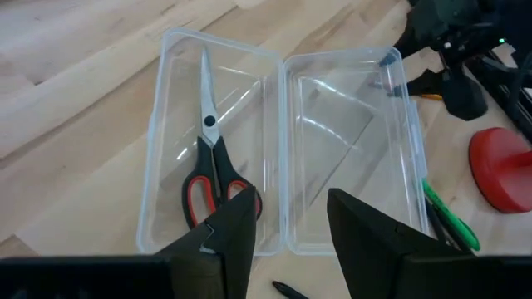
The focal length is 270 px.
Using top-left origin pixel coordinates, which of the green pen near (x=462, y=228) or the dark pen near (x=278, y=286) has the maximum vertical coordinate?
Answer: the dark pen
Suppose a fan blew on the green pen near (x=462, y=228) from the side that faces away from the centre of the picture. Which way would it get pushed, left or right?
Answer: left
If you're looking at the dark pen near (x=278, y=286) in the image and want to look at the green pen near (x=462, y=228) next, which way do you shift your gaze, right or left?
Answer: right
